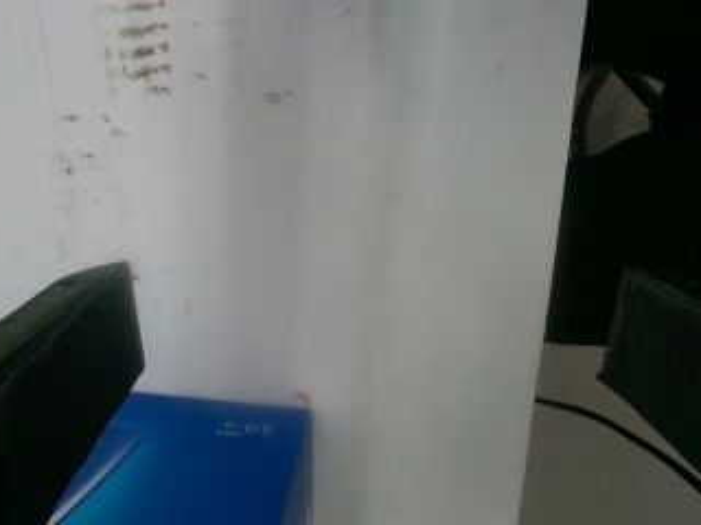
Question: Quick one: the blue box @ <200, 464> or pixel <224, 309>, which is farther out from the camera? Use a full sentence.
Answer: Of pixel <224, 309> and the blue box @ <200, 464>, the one farther from the camera is pixel <224, 309>.

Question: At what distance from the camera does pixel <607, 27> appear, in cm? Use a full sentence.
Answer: Relative to the camera, pixel <607, 27> sits at a depth of 39.3 cm.

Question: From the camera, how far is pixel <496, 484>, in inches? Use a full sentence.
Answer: Pixel <496, 484> is at a depth of 12.4 in.

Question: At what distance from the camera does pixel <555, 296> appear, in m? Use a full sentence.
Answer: In camera coordinates, pixel <555, 296> has a depth of 0.422 m.

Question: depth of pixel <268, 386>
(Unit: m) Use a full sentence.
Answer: Pixel <268, 386> sits 0.311 m from the camera.

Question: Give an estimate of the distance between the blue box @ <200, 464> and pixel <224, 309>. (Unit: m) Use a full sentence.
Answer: The actual distance between the blue box @ <200, 464> and pixel <224, 309> is close to 0.093 m.

